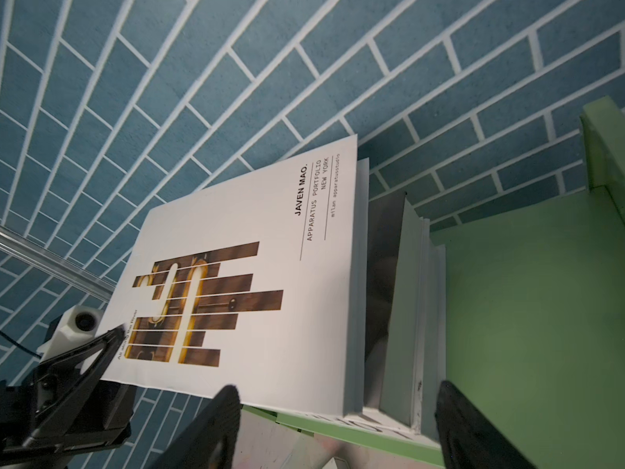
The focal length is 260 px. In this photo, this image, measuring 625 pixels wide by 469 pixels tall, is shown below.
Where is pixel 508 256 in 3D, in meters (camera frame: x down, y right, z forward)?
(0.019, 0.176, 0.224)

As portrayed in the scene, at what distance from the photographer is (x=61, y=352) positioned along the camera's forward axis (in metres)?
0.269

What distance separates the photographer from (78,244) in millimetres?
650

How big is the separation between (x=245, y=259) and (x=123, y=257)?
0.588 m

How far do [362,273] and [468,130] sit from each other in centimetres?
24.5

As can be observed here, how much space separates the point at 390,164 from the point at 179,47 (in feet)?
0.900

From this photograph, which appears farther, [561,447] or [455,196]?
[455,196]

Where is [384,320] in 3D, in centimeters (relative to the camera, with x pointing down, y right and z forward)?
(5.4, 4.8, 17.1)

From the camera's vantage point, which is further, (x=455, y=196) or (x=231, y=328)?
(x=455, y=196)

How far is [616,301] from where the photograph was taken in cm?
15.7

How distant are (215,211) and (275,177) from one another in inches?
2.81

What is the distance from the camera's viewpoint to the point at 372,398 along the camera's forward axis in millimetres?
146

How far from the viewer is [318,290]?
6.51 inches

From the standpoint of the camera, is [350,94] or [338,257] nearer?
[338,257]

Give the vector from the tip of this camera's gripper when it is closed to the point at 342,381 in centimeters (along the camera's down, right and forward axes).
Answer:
(1.7, 1.0, 4.1)

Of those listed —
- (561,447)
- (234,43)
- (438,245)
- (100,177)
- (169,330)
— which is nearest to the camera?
(561,447)

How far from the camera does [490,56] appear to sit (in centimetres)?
25.7

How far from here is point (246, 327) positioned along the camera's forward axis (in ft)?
0.604

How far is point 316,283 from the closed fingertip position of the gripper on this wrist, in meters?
0.081

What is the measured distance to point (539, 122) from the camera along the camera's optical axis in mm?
282

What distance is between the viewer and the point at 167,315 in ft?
0.789

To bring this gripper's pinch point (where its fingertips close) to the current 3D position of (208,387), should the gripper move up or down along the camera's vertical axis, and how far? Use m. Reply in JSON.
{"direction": "down", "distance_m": 0.043}

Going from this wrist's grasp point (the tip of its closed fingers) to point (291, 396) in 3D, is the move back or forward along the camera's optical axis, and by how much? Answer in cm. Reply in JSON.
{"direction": "forward", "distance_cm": 5.3}

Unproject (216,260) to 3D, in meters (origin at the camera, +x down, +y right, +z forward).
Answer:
(0.021, -0.081, 0.233)

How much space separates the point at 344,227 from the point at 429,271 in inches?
4.39

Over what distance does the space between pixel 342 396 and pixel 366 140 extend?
0.942 feet

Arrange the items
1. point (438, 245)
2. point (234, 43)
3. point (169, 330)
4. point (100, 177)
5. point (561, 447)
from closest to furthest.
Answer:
1. point (561, 447)
2. point (169, 330)
3. point (438, 245)
4. point (234, 43)
5. point (100, 177)
